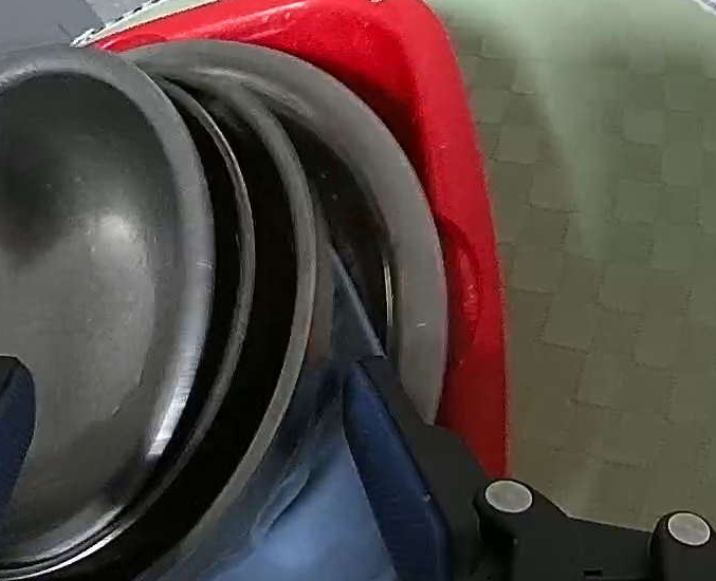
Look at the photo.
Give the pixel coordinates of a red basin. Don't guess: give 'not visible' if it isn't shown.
(452,185)

